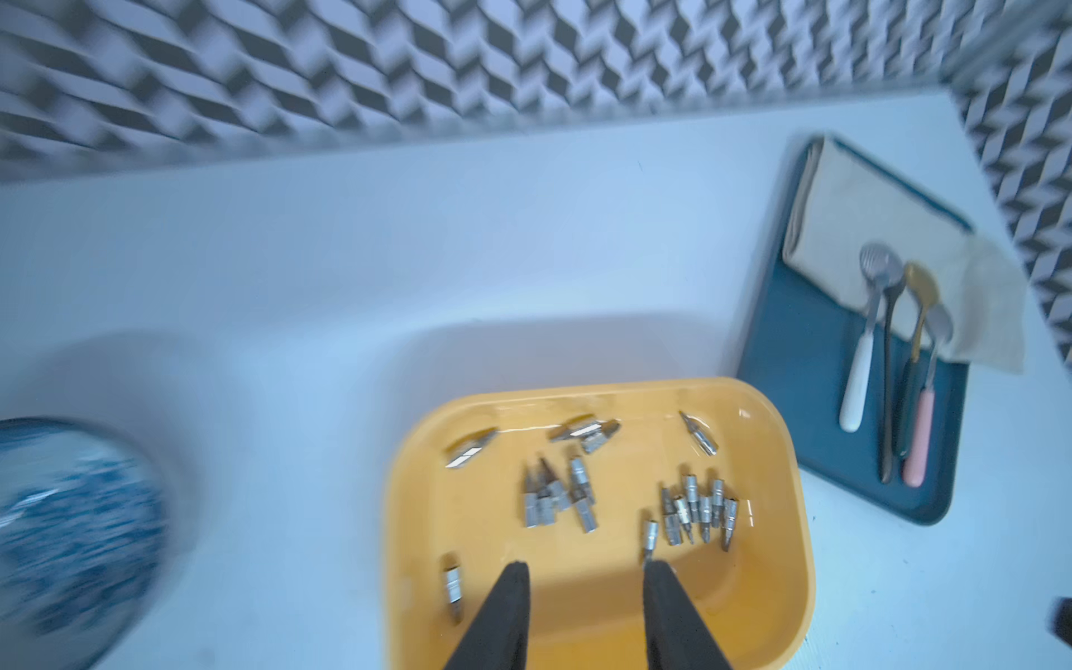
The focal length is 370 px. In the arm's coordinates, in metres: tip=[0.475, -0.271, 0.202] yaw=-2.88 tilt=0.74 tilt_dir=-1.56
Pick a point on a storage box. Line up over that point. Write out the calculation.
Storage box: pixel (400, 521)
Going straight down, the gripper lands at: (499, 487)
Error right in the picture ≈ -0.058 m
Error up in the picture ≈ -0.011 m
Picture right, in the arm's axes = (cos(yaw), sin(yaw)) = (cos(-2.88), sin(-2.88)) = (-0.966, -0.259)
Picture up, in the arm's axes = (-sin(yaw), cos(yaw)) = (0.259, -0.966)
Move = error right × picture right + error up × picture up = -0.058 × (-0.966, -0.259) + (-0.011) × (0.259, -0.966) = (0.053, 0.026) m
Target = tip + move = (0.475, -0.271) + (0.053, 0.026) = (0.528, -0.245) m
Length of the move = √(0.053² + 0.026²) = 0.059 m
Lined up before the move (within 0.02 m)? 0.059 ≥ 0.02, so no
